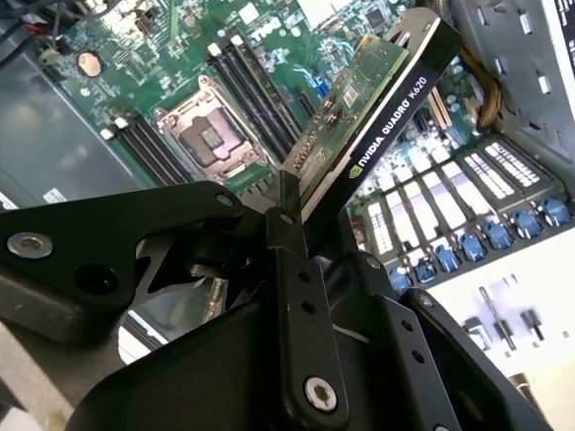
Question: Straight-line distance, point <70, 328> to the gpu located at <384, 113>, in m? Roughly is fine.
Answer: 0.10 metres

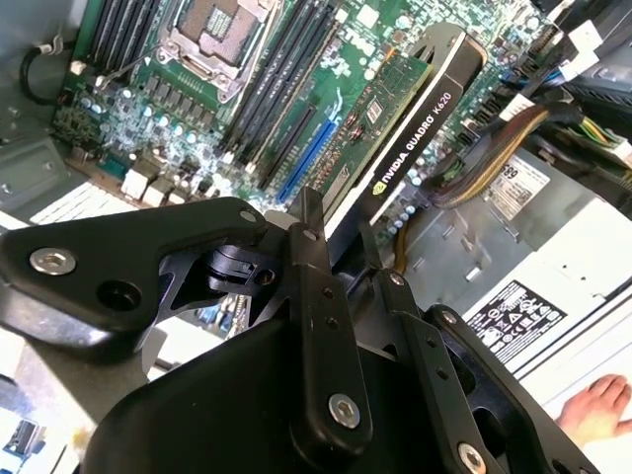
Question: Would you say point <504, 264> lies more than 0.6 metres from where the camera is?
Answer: No

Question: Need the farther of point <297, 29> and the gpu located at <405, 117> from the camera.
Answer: Point <297, 29>

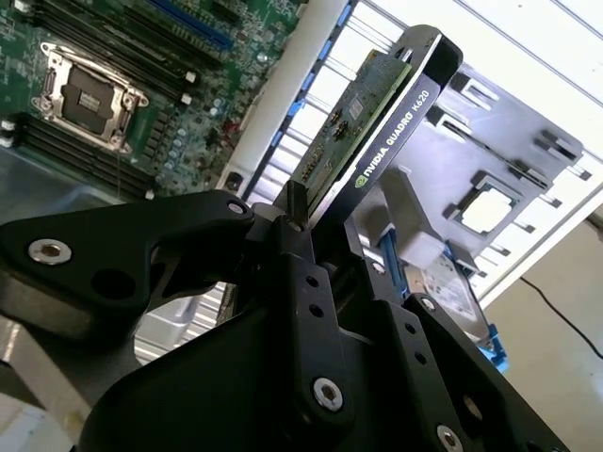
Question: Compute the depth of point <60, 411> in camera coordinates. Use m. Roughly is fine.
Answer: 0.06 metres

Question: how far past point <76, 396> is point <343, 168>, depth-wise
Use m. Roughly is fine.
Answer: 0.07 metres

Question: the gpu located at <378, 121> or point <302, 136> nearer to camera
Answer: The gpu located at <378, 121>

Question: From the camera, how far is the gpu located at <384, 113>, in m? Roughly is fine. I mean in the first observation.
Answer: 0.12 metres

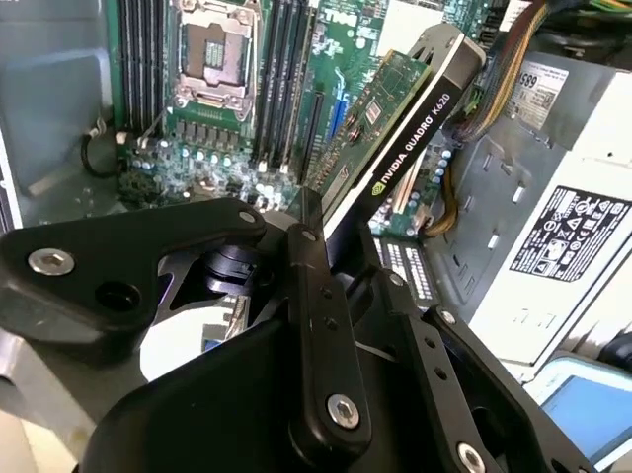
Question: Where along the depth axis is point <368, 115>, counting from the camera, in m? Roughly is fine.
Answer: 0.15 metres

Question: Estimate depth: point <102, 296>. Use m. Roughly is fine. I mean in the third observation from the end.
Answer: 0.07 metres

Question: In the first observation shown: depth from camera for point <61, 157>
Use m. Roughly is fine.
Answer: 0.33 metres

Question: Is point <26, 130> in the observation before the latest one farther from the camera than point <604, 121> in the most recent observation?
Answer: Yes

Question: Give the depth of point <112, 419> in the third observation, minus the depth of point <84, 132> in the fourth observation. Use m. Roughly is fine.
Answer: -0.28 metres

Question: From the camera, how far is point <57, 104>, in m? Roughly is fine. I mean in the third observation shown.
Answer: 0.36 metres

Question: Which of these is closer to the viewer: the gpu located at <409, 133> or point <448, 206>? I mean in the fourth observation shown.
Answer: The gpu located at <409, 133>

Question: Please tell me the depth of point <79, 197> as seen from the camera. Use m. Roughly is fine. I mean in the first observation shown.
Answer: 0.32 metres

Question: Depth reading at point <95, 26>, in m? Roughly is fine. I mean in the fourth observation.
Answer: 0.31 metres

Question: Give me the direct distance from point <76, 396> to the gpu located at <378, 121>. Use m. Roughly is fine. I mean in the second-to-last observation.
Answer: 0.11 metres

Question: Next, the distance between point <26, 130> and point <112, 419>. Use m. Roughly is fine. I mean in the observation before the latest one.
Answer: 0.43 metres

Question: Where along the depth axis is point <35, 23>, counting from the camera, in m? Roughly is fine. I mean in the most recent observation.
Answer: 0.25 metres

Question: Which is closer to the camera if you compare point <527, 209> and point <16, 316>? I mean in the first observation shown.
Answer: Point <16, 316>

